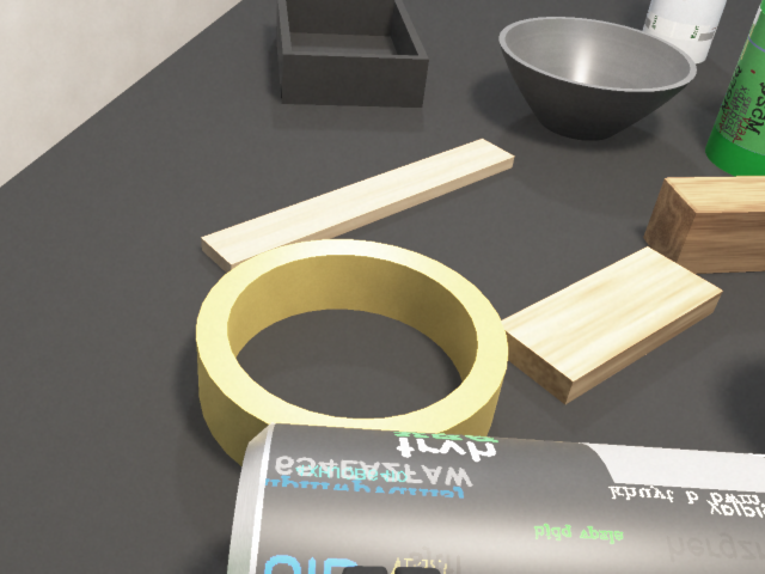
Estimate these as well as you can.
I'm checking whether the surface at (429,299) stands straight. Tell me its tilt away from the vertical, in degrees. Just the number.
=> 0
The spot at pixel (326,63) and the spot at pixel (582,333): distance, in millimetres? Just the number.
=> 209
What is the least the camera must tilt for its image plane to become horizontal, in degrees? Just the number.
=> 53
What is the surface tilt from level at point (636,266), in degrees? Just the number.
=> 0
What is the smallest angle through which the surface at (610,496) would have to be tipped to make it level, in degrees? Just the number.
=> 4
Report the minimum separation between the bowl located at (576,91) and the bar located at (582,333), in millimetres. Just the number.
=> 88
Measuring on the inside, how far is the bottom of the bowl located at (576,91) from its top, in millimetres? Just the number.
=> 33
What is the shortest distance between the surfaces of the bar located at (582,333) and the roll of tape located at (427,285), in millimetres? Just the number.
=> 7
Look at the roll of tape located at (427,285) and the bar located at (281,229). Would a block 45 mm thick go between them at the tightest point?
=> no
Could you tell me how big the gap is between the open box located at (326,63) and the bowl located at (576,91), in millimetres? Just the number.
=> 36
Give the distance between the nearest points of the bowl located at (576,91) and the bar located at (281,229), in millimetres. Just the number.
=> 34
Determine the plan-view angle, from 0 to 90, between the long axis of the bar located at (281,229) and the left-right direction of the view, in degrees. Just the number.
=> 41
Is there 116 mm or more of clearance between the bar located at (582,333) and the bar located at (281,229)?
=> no
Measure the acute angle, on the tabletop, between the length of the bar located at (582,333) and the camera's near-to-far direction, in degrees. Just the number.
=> 46
